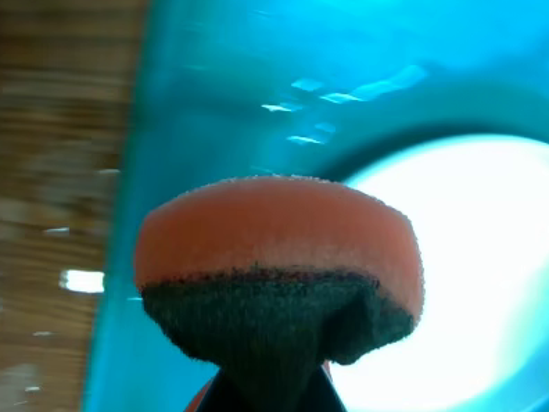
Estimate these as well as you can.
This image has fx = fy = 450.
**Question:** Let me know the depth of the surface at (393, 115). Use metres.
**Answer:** Around 0.191m.

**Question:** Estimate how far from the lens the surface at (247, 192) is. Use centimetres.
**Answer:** About 8.0cm from the camera.

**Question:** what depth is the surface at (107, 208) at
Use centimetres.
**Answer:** Roughly 19.4cm from the viewpoint.

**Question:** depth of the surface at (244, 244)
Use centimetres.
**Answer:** Estimated at 7.2cm.

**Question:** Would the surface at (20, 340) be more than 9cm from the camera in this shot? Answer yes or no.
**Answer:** yes

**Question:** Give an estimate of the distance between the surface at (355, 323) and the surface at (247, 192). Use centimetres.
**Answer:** ~2.9cm

